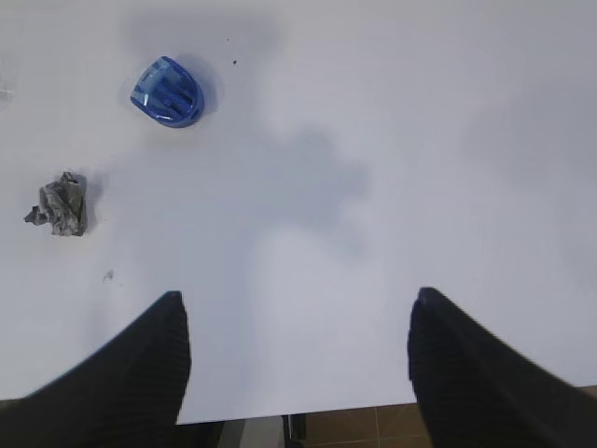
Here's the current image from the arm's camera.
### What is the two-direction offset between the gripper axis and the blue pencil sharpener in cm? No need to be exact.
The in-plane displacement between the gripper axis and the blue pencil sharpener amounts to 7 centimeters left and 2 centimeters up.

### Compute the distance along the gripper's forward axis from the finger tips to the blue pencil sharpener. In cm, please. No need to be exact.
The gripper's remaining advance to be level with the blue pencil sharpener is 19 centimeters.

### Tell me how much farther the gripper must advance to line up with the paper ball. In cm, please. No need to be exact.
Counting only the direction the gripper points, the paper ball is ahead of the jaw tips by 15 centimeters.

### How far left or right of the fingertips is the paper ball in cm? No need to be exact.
The lateral move that lines the hand up with the paper ball is 14 centimeters left.

